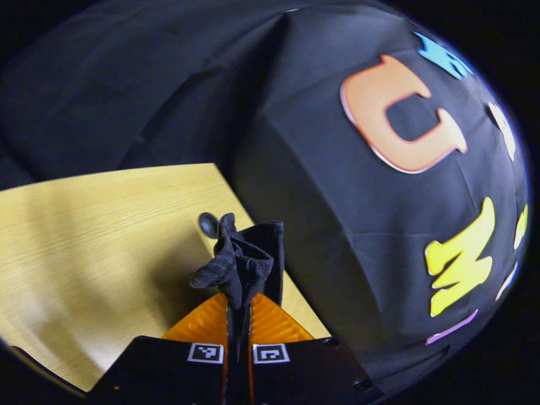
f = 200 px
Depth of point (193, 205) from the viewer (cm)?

33.5 cm

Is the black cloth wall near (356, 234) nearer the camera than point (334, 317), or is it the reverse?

the black cloth wall near (356, 234)

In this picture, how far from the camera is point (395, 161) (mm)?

348 mm

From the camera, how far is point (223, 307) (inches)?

4.1 in

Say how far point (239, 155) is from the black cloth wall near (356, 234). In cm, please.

32.7 cm

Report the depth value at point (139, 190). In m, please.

0.250 m

